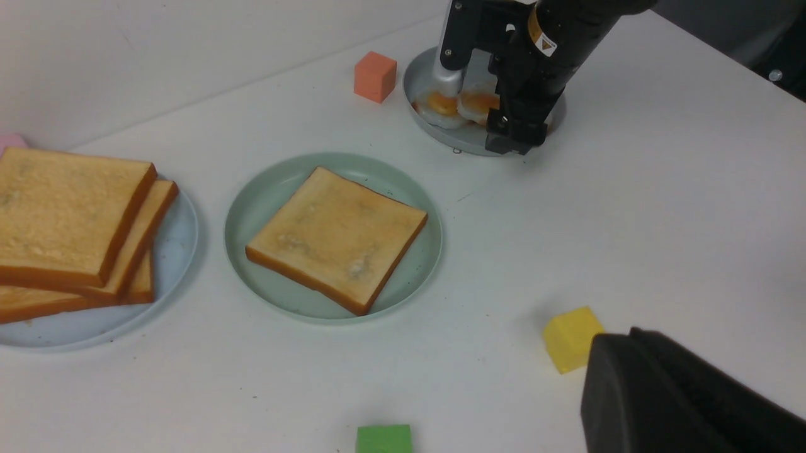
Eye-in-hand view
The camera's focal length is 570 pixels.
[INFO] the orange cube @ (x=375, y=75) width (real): 49 mm
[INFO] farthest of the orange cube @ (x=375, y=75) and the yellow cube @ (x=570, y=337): The orange cube
